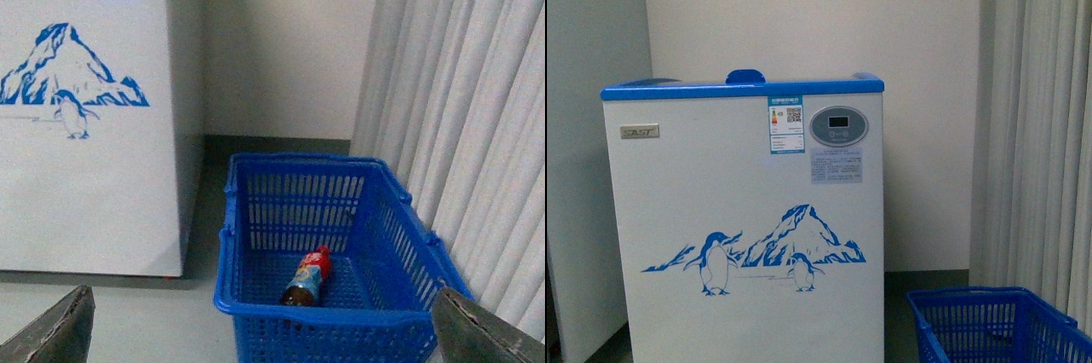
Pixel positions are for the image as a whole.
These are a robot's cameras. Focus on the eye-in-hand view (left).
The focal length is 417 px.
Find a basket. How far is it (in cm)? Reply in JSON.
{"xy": [330, 362], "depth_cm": 59.9}
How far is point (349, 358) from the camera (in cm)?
59.1
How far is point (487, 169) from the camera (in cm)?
50.7
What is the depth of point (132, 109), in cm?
64.7
